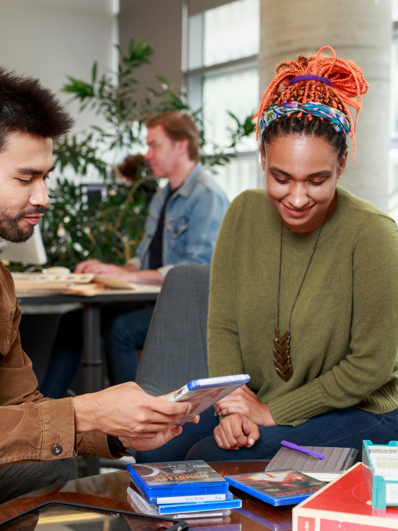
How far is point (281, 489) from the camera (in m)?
1.140
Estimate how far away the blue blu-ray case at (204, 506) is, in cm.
106.8
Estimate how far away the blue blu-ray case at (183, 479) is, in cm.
111.4
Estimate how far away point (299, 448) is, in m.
1.370
